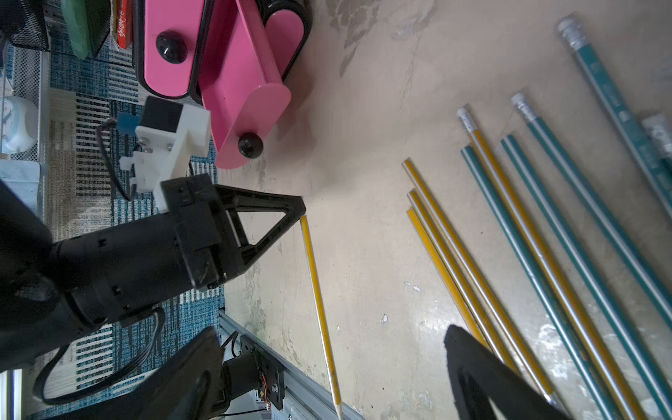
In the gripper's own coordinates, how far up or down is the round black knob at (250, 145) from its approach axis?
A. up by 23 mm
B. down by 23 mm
A. up by 23 mm
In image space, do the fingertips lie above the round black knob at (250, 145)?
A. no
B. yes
A. no
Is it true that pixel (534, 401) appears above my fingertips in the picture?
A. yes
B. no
B. no
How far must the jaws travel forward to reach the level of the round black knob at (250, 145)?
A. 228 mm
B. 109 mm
A. 228 mm
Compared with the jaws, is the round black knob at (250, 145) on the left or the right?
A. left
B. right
A. left
